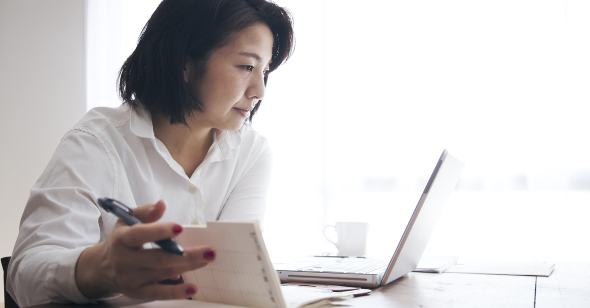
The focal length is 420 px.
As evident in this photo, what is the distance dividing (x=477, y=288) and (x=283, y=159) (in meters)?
1.59

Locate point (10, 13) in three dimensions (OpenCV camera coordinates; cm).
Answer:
(-174, -86, 254)

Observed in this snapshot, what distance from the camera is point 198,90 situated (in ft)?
3.51

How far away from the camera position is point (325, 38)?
7.39ft

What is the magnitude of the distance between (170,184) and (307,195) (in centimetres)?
128

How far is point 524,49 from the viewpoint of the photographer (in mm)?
1899

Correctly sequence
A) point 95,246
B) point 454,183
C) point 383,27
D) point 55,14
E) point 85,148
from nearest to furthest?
point 95,246, point 85,148, point 454,183, point 383,27, point 55,14

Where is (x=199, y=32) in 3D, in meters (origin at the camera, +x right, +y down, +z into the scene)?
(-0.24, -0.30, 1.03)

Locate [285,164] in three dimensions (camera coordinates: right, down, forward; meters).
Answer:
(-0.05, 0.06, 2.25)

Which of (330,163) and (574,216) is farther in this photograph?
(330,163)

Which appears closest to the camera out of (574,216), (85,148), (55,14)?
(85,148)

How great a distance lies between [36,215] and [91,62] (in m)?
2.27

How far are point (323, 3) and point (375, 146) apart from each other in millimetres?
848

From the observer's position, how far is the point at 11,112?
2.52 m

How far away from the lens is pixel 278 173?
2266mm

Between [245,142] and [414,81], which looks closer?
[245,142]

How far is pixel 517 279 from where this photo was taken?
0.84 m

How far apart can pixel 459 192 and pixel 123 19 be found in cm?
223

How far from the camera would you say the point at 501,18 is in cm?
194

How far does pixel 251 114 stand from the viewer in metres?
1.35

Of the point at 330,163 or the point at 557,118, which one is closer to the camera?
the point at 557,118

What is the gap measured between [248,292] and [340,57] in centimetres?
187

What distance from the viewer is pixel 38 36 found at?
2.59m
